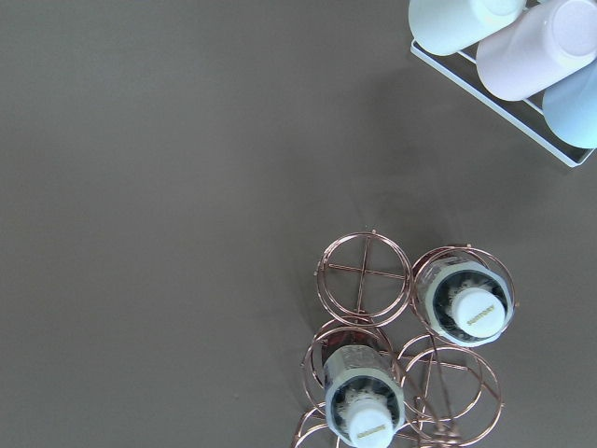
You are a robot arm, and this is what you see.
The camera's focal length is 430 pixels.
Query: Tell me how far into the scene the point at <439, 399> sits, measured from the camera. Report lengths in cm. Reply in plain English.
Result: The point at <439, 399> lies at roughly 46.3cm from the camera.
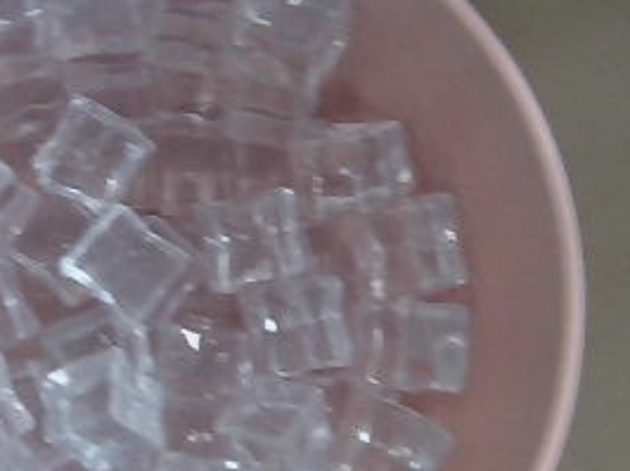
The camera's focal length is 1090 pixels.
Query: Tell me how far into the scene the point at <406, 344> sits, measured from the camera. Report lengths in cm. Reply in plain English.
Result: The point at <406, 344> lies at roughly 27.9cm from the camera.
